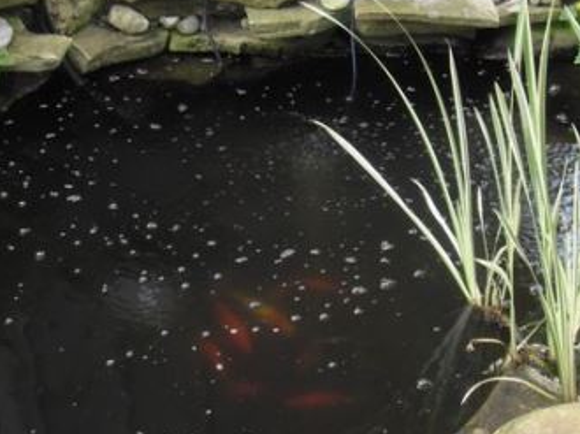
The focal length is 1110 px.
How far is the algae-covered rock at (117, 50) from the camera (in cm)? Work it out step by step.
Edges: (66, 58), (168, 32)
Physical span ≈ 35.3 cm
Span in the image = √((168 - 66)² + (58 - 32)²) = 105 px
Depth = focal length × physical span / span in the image = 1110 × 35.3 / 105 = 373.2 cm
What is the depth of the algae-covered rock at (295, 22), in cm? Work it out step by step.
Edges: (242, 26), (333, 16)
Physical span ≈ 32.3 cm
Span in the image = √((333 - 242)² + (26 - 16)²) = 92 px
Depth = focal length × physical span / span in the image = 1110 × 32.3 / 92 = 389.7 cm
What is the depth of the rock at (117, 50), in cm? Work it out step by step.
Edges: (66, 58), (168, 32)
Physical span ≈ 35.3 cm
Span in the image = √((168 - 66)² + (58 - 32)²) = 105 px
Depth = focal length × physical span / span in the image = 1110 × 35.3 / 105 = 373.2 cm
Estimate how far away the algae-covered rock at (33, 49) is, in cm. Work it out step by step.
Edges: (6, 49), (66, 55)
Physical span ≈ 19.7 cm
Span in the image = √((66 - 6)² + (55 - 49)²) = 60 px
Depth = focal length × physical span / span in the image = 1110 × 19.7 / 60 = 364.4 cm
